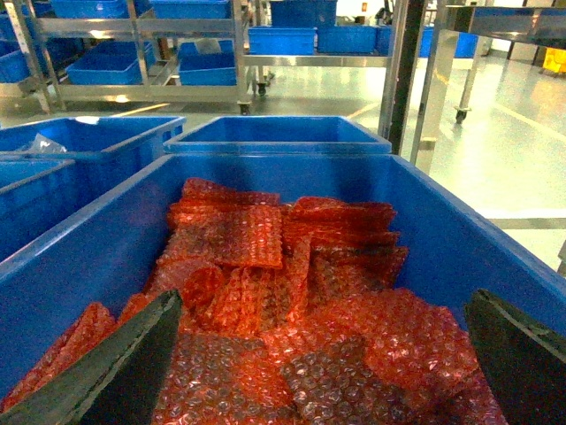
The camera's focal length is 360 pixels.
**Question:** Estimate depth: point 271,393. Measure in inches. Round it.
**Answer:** ~9 inches

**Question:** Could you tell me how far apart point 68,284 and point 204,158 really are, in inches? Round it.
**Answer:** ~12 inches

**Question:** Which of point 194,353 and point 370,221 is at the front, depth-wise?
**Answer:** point 194,353

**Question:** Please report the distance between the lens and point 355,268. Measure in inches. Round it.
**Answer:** ~17 inches

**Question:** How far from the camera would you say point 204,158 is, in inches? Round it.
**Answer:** ~21 inches

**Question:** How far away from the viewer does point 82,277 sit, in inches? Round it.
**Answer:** ~11 inches

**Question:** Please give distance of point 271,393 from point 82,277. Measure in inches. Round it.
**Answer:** ~7 inches

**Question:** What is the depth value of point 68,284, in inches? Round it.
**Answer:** ~10 inches

